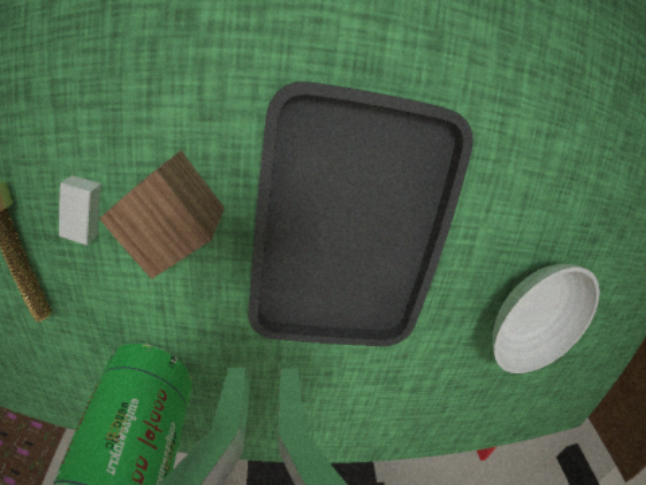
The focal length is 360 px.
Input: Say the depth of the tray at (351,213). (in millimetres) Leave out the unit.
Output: 191
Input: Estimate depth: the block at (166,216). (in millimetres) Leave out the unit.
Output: 145
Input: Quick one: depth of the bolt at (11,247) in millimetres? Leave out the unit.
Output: 165
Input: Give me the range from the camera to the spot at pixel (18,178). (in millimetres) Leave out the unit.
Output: 163
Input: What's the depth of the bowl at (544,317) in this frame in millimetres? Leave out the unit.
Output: 242
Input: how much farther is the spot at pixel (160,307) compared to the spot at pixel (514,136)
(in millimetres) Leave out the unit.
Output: 32
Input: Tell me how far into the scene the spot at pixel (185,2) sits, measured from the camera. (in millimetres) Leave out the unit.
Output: 136
